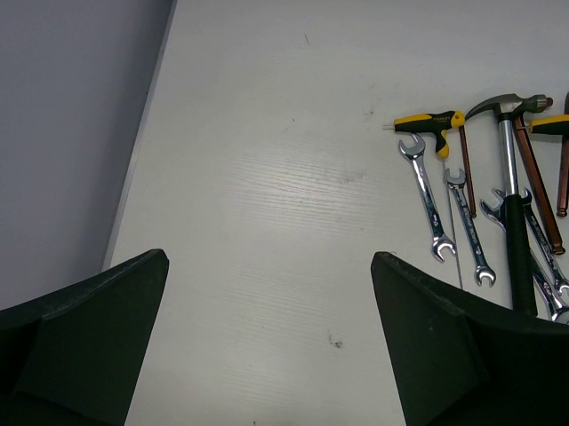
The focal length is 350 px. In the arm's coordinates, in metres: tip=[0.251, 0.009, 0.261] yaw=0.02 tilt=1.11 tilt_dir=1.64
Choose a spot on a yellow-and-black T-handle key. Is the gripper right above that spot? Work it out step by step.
Yellow-and-black T-handle key: pixel (421, 123)
Going straight down, the gripper lands at: (298, 282)
Offset right in the image ≈ 0.145 m
Offset up in the image ≈ 0.178 m
Image right, in the arm's axes = (cos(yaw), sin(yaw)) = (cos(0.02), sin(0.02)) = (1.000, 0.020)
Image up, in the arm's axes = (-sin(yaw), cos(yaw)) = (-0.020, 1.000)
Move = offset right × image right + offset up × image up = 0.145 × (1.000, 0.020) + 0.178 × (-0.020, 1.000) = (0.141, 0.181) m
Target = tip + move = (0.251, 0.009) + (0.141, 0.181) = (0.392, 0.190) m
Length of the move = √(0.141² + 0.181²) = 0.229 m
Lined up (within 0.02 m)? 0.229 ≥ 0.02, so no
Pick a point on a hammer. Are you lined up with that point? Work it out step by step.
Hammer: pixel (507, 106)
Going straight down, the gripper lands at: (298, 282)
Offset right in the image ≈ 0.235 m
Offset up in the image ≈ 0.189 m
Image right, in the arm's axes = (cos(yaw), sin(yaw)) = (cos(0.02), sin(0.02)) = (1.000, 0.020)
Image up, in the arm's axes = (-sin(yaw), cos(yaw)) = (-0.020, 1.000)
Move = offset right × image right + offset up × image up = 0.235 × (1.000, 0.020) + 0.189 × (-0.020, 1.000) = (0.231, 0.194) m
Target = tip + move = (0.251, 0.009) + (0.231, 0.194) = (0.482, 0.203) m
Length of the move = √(0.231² + 0.194²) = 0.302 m
Lined up (within 0.02 m)? 0.302 ≥ 0.02, so no
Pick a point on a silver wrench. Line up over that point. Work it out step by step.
Silver wrench: pixel (412, 154)
Going straight down, the gripper lands at: (298, 282)
Offset right in the image ≈ 0.133 m
Offset up in the image ≈ 0.145 m
Image right, in the arm's axes = (cos(yaw), sin(yaw)) = (cos(0.02), sin(0.02)) = (1.000, 0.020)
Image up, in the arm's axes = (-sin(yaw), cos(yaw)) = (-0.020, 1.000)
Move = offset right × image right + offset up × image up = 0.133 × (1.000, 0.020) + 0.145 × (-0.020, 1.000) = (0.130, 0.148) m
Target = tip + move = (0.251, 0.009) + (0.130, 0.148) = (0.381, 0.157) m
Length of the move = √(0.130² + 0.148²) = 0.197 m
Lined up before moving (within 0.02 m)? 0.197 ≥ 0.02, so no
